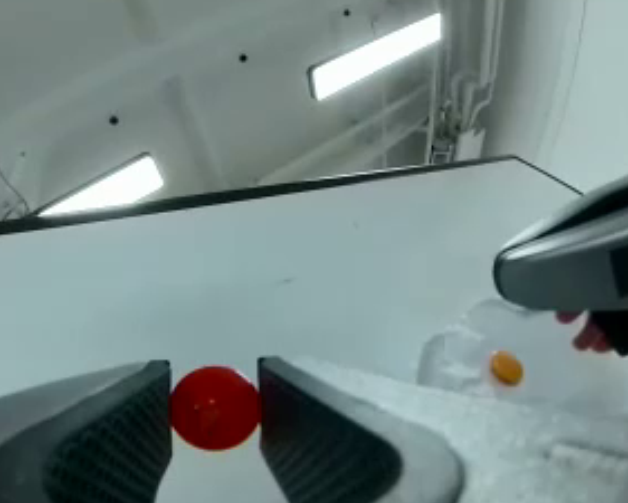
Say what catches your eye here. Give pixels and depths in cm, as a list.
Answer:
- red magnet [211,407]: 10.5 cm

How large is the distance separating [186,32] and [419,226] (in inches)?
86.51

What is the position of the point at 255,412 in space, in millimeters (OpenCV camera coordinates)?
(-17, 54, 110)

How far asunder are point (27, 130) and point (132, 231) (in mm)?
2099

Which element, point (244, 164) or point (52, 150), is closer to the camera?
point (52, 150)

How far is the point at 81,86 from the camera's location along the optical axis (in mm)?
1575

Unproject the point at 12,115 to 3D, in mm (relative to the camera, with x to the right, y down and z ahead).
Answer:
(-1807, -798, 1390)

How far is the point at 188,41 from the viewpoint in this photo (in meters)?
1.846

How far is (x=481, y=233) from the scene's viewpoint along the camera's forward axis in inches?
18.61

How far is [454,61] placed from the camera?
3175mm

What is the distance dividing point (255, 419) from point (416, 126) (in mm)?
3961

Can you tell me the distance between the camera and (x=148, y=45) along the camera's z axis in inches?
68.26

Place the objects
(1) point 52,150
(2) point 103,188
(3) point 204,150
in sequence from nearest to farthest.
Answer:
(2) point 103,188 < (1) point 52,150 < (3) point 204,150

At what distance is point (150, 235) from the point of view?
0.935ft

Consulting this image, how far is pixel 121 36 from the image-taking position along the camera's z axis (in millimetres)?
1580

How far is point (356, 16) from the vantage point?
2595 millimetres

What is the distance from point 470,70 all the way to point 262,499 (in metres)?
3.864

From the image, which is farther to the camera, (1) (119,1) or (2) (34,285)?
(1) (119,1)
